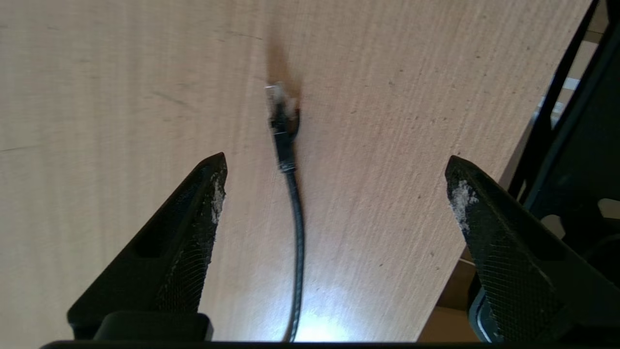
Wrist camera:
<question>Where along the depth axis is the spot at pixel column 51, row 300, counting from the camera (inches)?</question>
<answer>9 in.</answer>
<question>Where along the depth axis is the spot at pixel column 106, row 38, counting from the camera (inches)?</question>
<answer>6 in.</answer>
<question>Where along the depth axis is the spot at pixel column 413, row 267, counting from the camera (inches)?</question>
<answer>8 in.</answer>
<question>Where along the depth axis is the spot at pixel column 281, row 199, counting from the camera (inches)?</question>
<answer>7 in.</answer>
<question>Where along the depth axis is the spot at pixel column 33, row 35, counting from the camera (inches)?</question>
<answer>6 in.</answer>
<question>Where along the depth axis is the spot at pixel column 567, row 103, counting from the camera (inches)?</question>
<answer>6 in.</answer>
